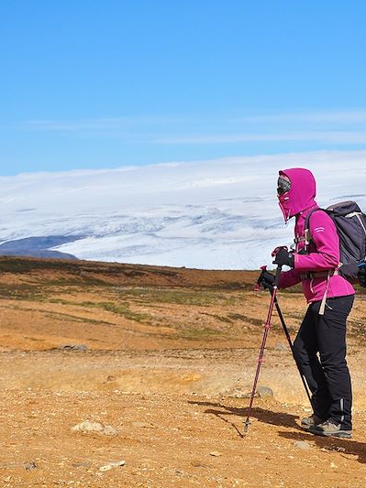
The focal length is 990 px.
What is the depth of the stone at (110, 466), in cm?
932.8
